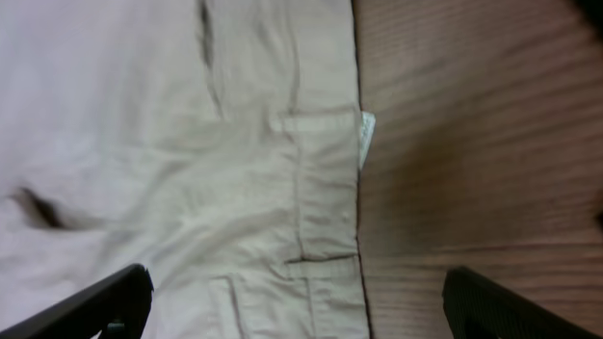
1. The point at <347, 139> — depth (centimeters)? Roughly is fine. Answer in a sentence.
In camera coordinates, the point at <347, 139> has a depth of 21 cm.
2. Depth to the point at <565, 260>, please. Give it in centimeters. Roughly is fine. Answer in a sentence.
In camera coordinates, the point at <565, 260> has a depth of 19 cm.
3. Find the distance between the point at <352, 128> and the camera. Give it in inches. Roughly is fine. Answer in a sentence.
Along the camera's viewing axis, the point at <352, 128> is 8 in out.
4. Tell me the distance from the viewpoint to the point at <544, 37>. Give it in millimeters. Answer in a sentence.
The estimated depth of the point at <544, 37> from the camera is 171 mm.
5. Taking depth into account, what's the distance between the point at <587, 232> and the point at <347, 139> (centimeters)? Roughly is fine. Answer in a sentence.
The 3D distance between the point at <587, 232> and the point at <347, 139> comes to 15 cm.
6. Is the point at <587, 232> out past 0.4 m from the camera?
no
